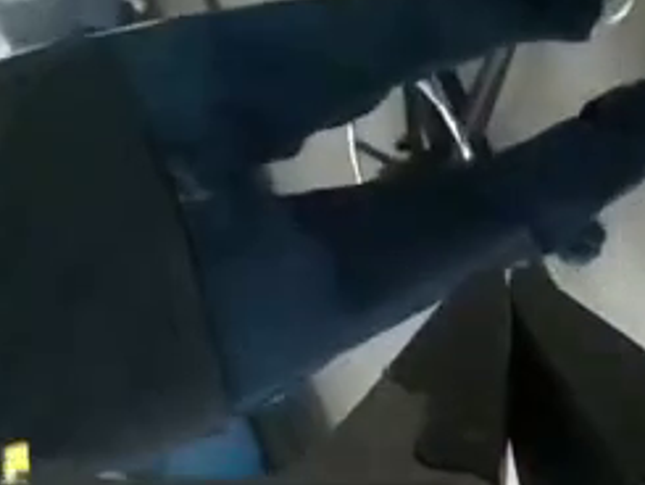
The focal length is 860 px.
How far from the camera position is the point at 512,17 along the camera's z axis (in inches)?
45.05

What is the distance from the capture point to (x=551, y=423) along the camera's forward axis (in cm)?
7.8

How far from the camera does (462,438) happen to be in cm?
6.4

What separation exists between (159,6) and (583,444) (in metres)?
3.17

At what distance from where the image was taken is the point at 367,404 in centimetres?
7.0

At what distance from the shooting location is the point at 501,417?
6.9 centimetres

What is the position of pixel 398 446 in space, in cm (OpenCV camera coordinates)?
(0.6, 1.5, 6.4)

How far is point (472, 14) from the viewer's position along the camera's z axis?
1097mm

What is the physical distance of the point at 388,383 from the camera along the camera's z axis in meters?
0.07

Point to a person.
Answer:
[96,230]

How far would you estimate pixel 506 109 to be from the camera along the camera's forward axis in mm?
1550

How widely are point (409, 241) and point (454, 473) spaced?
840 millimetres

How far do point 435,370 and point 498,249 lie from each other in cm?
92.4

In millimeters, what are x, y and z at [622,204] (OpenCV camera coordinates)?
(493, -61, 1345)
